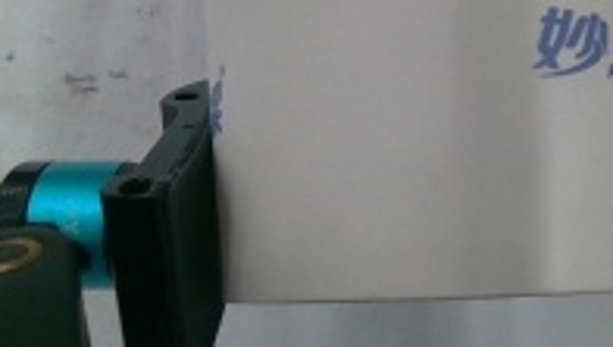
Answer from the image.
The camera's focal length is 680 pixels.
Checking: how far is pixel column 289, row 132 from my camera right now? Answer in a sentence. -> Pixel column 289, row 132 is at a depth of 62mm.
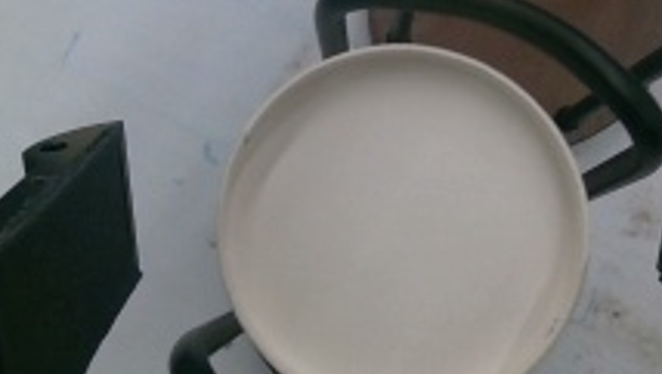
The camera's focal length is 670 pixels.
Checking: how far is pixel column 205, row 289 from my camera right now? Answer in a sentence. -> Pixel column 205, row 289 is at a depth of 238mm.
